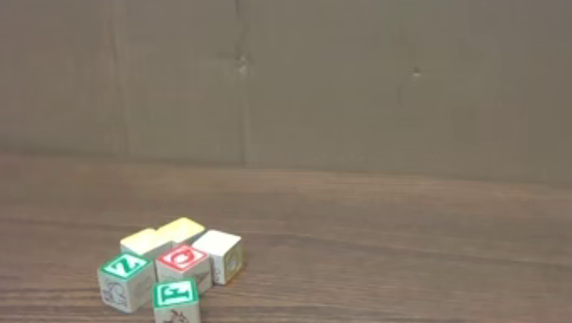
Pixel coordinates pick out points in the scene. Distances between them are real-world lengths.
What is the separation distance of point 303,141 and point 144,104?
0.636 ft

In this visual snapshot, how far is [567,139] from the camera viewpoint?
0.568 meters

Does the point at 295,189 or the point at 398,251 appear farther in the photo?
the point at 295,189

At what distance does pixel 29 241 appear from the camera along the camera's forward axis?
501mm

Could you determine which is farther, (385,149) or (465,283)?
(385,149)

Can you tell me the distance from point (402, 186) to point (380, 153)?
0.047 metres

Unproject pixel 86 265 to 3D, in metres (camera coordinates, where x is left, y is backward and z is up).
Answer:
(0.168, -0.463, -0.088)

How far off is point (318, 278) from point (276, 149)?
23.3cm

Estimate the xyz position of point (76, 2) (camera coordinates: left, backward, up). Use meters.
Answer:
(0.234, -0.624, 0.177)

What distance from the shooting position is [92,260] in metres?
0.471

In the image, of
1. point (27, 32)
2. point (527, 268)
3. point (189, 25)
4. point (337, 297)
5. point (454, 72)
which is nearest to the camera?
point (337, 297)

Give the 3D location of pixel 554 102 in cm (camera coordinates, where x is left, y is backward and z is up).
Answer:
(-28.2, -55.8, 6.1)

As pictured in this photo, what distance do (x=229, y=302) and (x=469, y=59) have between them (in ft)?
1.146

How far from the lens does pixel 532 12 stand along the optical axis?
1.746 feet

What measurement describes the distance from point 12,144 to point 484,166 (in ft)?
1.925

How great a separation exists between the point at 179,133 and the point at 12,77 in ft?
0.717

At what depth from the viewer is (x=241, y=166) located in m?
0.654

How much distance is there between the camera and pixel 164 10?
23.88 inches

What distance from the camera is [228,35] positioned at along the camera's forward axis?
602 millimetres

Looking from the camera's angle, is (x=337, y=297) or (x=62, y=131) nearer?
(x=337, y=297)

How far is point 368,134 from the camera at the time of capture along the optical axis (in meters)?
0.611

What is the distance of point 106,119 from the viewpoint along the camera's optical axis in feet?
2.202

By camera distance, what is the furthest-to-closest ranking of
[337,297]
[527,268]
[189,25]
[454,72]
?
[189,25], [454,72], [527,268], [337,297]
